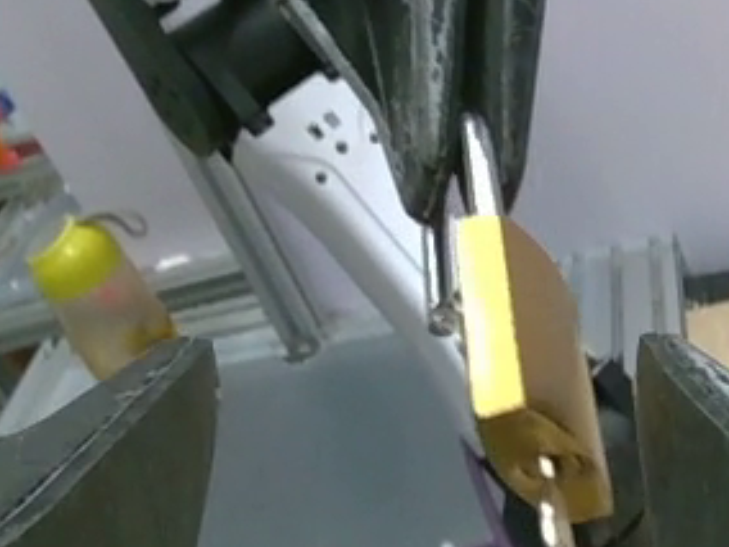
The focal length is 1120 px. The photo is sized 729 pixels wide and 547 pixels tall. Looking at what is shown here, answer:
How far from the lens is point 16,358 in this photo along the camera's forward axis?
1.243m

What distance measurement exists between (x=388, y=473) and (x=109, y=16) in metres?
0.369

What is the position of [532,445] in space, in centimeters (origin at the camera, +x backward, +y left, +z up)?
(-14.0, -2.1, -2.1)

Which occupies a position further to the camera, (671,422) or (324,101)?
(324,101)

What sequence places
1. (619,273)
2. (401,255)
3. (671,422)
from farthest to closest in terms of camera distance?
1. (619,273)
2. (401,255)
3. (671,422)

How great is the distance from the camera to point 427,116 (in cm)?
17.3

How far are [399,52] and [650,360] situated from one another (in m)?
0.078

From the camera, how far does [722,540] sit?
10.1 cm

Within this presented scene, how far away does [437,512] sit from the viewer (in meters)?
0.713

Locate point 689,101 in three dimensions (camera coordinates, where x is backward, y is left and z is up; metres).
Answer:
(-0.751, -0.225, 0.119)

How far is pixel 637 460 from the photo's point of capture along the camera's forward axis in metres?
0.519

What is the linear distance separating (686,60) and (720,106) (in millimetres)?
43

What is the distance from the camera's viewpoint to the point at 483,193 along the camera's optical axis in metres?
0.165

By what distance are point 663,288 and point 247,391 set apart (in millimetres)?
331

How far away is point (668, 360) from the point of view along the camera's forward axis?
0.419 feet

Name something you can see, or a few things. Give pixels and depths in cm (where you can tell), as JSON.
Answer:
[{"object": "padlock", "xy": [522, 337], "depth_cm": 14.2}, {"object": "key", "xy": [560, 525]}]

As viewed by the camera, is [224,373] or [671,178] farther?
[224,373]

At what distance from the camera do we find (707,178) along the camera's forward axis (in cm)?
78.5
